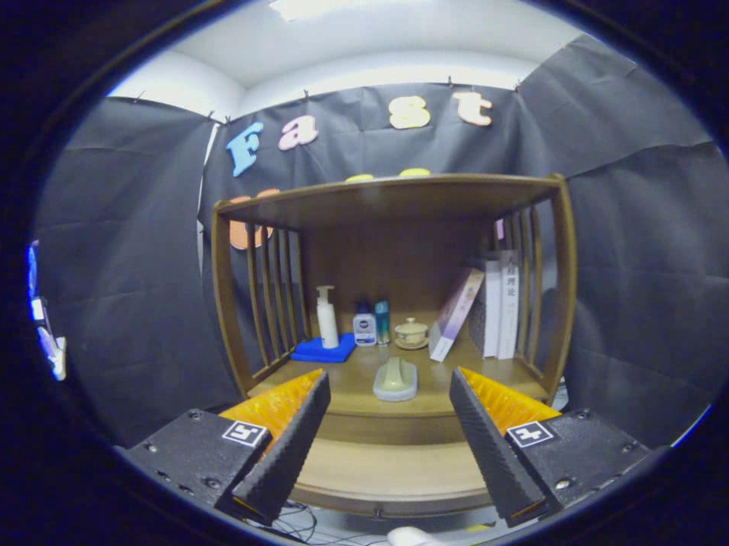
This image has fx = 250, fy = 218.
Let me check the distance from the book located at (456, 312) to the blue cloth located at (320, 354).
Around 0.337 m.
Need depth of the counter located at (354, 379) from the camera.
Around 0.456 m.
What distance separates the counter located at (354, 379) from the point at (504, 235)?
Around 0.495 m.
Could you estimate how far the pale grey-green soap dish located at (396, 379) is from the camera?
Around 0.378 m.
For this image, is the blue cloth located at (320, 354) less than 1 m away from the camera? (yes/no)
Yes.
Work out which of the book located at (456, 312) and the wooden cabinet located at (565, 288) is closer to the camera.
The wooden cabinet.
